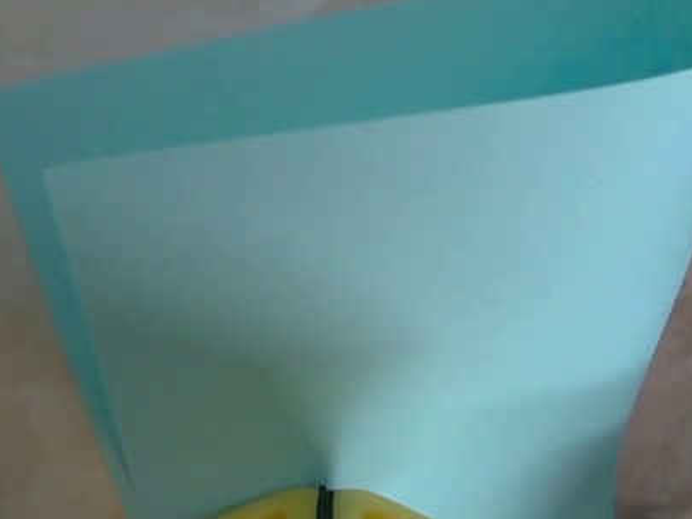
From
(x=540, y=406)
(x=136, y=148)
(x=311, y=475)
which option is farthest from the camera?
(x=540, y=406)

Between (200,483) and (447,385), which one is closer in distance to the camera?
(200,483)

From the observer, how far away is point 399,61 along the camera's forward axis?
0.08 metres

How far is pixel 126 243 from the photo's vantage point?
6.5cm

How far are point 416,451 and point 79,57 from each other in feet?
0.23

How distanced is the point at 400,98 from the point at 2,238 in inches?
1.85

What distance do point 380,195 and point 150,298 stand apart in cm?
3.0

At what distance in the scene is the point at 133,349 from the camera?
69 mm

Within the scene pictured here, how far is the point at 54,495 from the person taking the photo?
0.223ft

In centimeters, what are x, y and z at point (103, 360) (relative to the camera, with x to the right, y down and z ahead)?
(-2.5, 1.0, 6.8)

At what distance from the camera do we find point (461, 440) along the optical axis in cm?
10.8

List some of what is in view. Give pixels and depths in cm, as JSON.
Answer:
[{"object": "paper", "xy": [380, 305], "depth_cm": 8.7}]

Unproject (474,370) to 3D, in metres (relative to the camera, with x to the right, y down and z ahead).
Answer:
(0.020, 0.017, 0.104)

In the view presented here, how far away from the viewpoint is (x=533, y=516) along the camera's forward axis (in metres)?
0.13

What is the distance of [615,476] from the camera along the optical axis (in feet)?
0.49

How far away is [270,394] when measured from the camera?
0.08 meters
